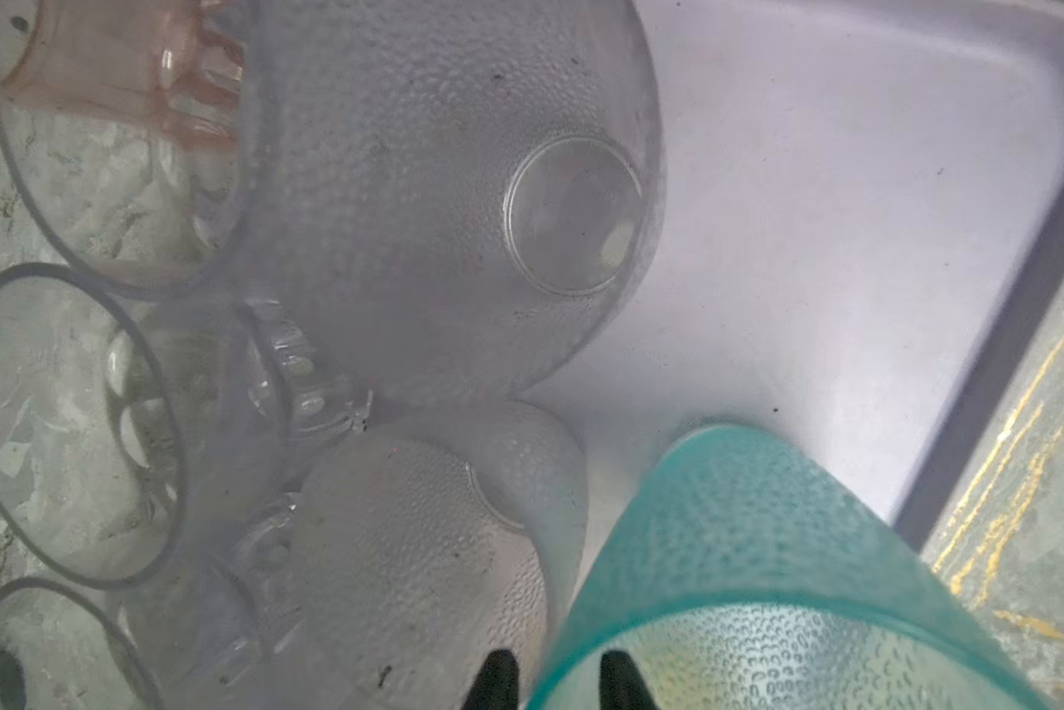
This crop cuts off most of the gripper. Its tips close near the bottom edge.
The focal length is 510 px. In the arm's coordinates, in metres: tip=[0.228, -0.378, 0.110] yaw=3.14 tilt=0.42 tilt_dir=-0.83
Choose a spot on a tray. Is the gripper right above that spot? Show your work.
Tray: at (903, 121)
Spot straight below the gripper: (638, 496)
Offset right in the picture ≈ 0.072 m
Offset up in the picture ≈ 0.110 m
Picture right, in the arm's axes = (cos(yaw), sin(yaw)) = (cos(3.14), sin(3.14)) = (-1.000, 0.002)
Picture up, in the arm's axes = (-sin(yaw), cos(yaw)) = (-0.002, -1.000)
Move = offset right × picture right + offset up × picture up = 0.072 × (-1.000, 0.002) + 0.110 × (-0.002, -1.000) = (-0.072, -0.110) m
Goal = tip + move = (0.228, -0.378) + (-0.072, -0.110) = (0.156, -0.488) m
Length of the move = √((-0.072)² + (-0.110)²) = 0.131 m
Lined up (within 0.02 m)? 0.131 ≥ 0.02, so no
